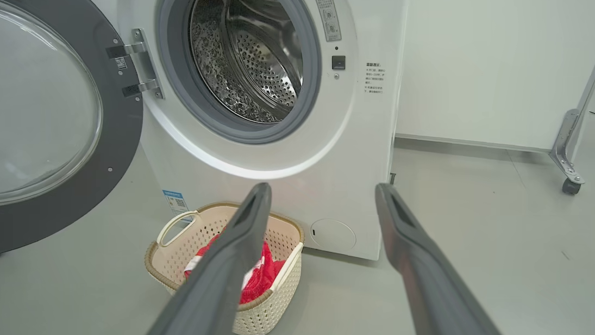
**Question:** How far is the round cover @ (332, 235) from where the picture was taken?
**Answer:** 597 mm

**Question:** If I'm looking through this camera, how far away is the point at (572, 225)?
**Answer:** 664 mm

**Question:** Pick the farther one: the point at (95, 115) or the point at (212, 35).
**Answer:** the point at (212, 35)

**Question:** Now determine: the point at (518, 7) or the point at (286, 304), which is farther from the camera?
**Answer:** the point at (518, 7)

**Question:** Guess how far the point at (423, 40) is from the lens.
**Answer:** 834 mm

